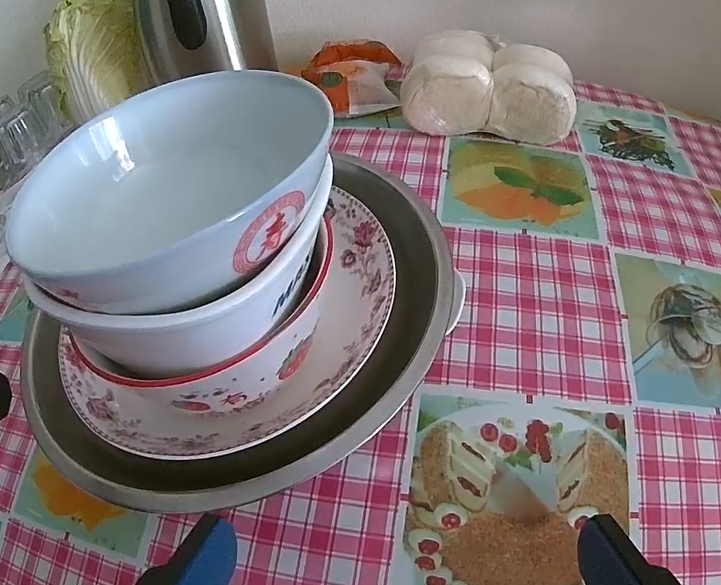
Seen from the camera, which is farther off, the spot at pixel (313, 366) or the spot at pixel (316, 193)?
spot at pixel (313, 366)
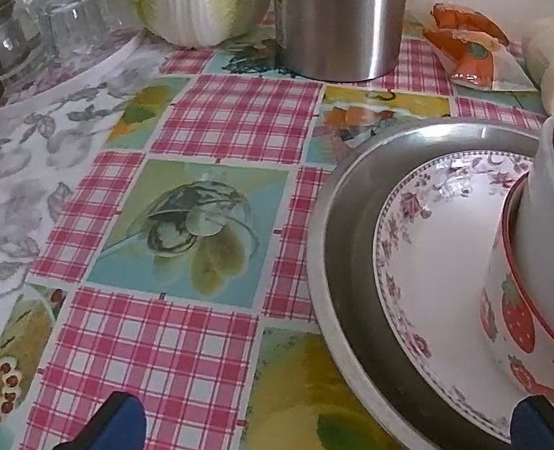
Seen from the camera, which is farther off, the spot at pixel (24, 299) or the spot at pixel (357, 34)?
spot at pixel (357, 34)
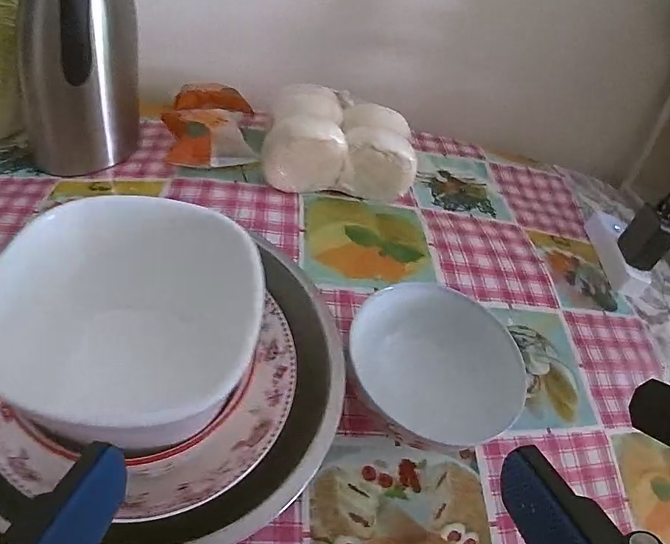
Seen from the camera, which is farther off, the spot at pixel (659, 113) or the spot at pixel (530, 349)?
spot at pixel (659, 113)
